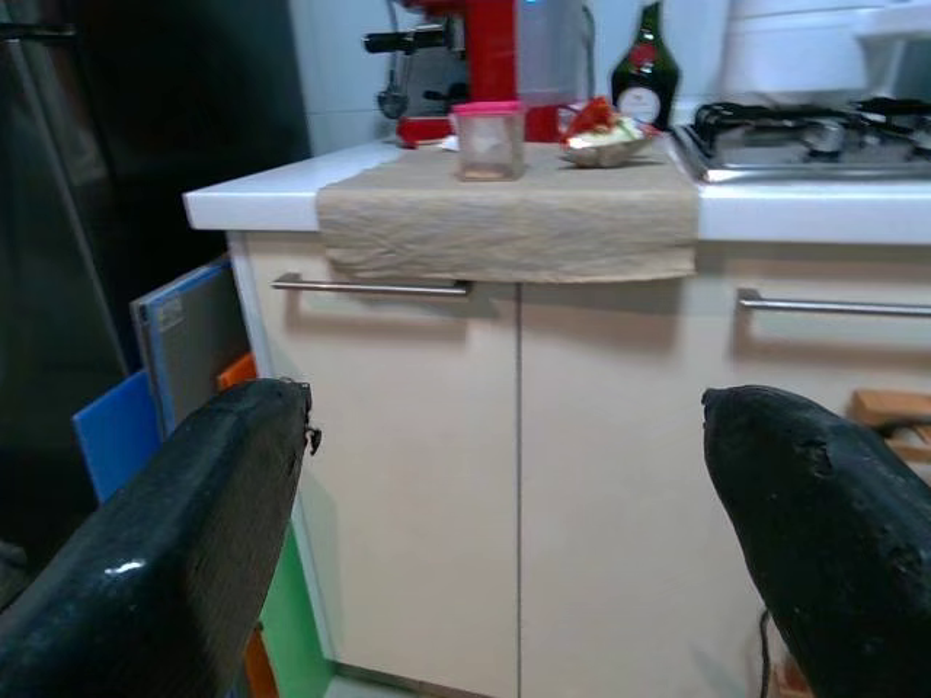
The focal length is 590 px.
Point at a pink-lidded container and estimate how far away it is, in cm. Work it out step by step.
Location: (489, 127)
Opposite edges: (458, 142), (522, 140)
Size in the image = √((522 − 458)² + (142 − 140)²) = 64 px
Actual size ≈ 5.9 cm
Distance from the camera = focal length × actual size ÷ size in the image = 590 × 5.9 ÷ 64 = 54.4 cm
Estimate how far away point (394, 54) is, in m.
0.88
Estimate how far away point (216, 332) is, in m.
0.63
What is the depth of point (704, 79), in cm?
91.0
